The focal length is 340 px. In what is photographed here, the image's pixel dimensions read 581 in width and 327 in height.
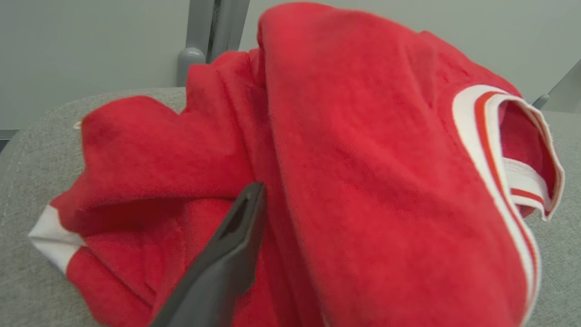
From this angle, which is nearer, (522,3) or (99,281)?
(99,281)

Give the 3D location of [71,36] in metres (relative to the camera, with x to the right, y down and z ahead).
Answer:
(-0.277, -0.161, 0.434)

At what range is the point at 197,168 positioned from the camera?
118mm

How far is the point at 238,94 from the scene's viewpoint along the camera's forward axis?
0.135 metres

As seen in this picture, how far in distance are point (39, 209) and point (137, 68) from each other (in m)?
0.373

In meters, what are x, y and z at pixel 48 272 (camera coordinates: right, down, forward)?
(-0.106, 0.048, 0.150)

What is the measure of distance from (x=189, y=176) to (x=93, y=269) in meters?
0.054

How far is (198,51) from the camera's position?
19.68 inches

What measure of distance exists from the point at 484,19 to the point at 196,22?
54.6 cm

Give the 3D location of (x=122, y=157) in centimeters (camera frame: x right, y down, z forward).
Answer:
(-5.7, -0.2, 11.6)

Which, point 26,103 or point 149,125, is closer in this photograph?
point 149,125

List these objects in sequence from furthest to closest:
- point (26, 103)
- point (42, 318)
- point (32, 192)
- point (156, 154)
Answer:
point (26, 103) → point (32, 192) → point (42, 318) → point (156, 154)

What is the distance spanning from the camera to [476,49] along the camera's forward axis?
693mm

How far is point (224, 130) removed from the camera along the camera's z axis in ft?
0.417

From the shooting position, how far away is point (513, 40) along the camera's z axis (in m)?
0.711

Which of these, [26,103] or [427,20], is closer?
[26,103]

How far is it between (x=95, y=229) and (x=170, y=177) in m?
0.037

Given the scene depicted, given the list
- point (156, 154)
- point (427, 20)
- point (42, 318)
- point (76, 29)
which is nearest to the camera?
point (156, 154)

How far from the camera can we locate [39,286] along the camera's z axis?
0.146 meters

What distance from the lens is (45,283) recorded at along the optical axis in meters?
0.146

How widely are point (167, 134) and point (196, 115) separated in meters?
0.018

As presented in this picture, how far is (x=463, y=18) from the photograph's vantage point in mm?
622

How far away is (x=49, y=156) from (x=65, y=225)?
0.313ft
